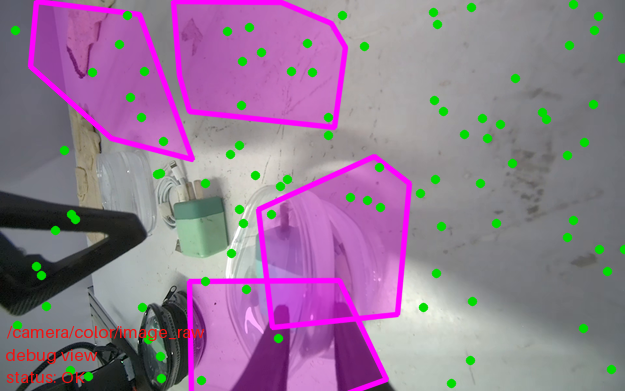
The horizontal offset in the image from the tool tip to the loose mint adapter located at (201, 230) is 8.9 centimeters to the left.
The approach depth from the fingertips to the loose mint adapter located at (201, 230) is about 8.4 centimeters.
